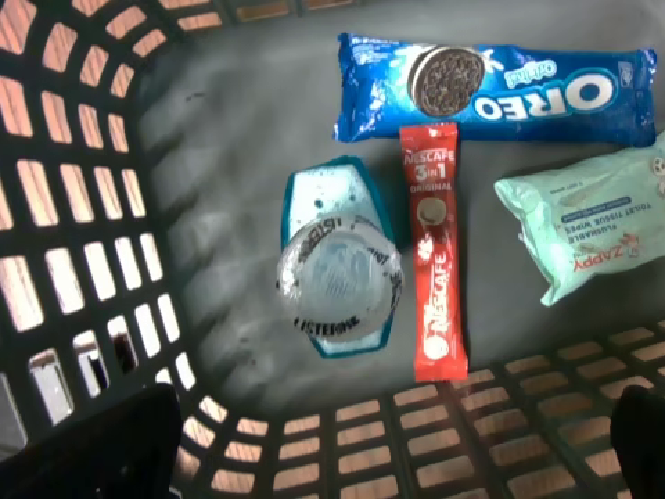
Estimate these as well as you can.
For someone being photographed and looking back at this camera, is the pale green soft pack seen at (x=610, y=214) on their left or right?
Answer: left
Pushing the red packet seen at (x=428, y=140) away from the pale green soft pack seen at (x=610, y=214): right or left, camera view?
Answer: left
